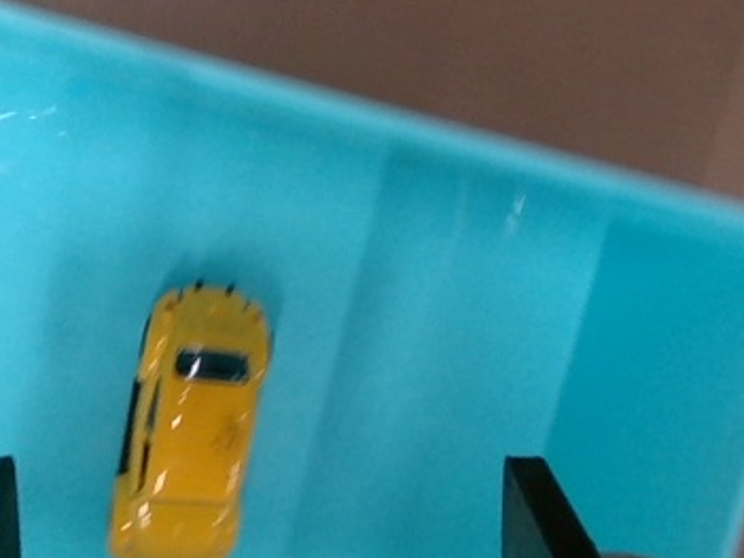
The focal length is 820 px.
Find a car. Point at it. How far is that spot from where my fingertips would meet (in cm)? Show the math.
Where the fingertips would meet: pixel (262, 473), depth ≈ 16.4 cm
Car: pixel (191, 423), depth ≈ 27.9 cm
Forward = object depth − fingertip depth = 27.9 − 16.4 = 11.5 cm
Right of the fingertips ≈ -3.1 cm
Down from the fingertips ≈ 2.7 cm
Distance = √(forward² + right² + down²) = √(11.5² + (-3.1)² + 2.7²) = 12.2 cm
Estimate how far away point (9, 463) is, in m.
0.15
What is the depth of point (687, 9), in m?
0.35
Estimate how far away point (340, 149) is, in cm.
31.8
